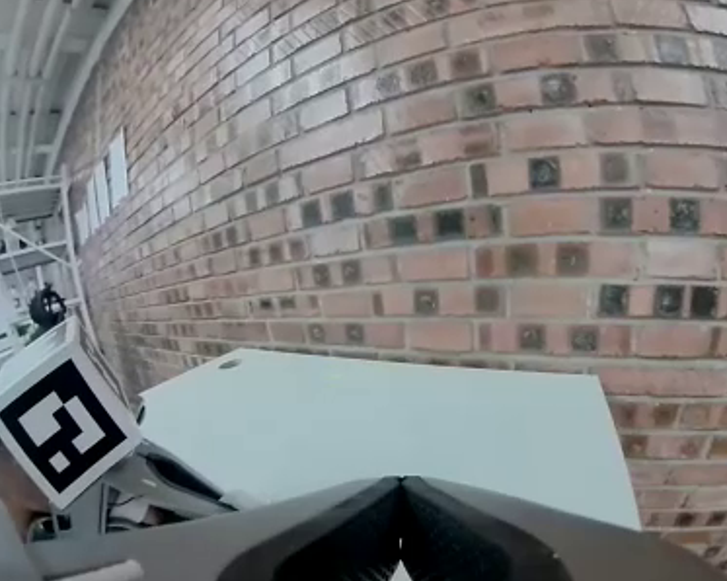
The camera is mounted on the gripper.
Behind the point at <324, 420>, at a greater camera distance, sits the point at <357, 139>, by 13 cm.
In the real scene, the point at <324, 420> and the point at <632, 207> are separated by 50 cm, point to point.
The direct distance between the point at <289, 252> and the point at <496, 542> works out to 62 cm.
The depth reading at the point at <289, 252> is 62 cm.
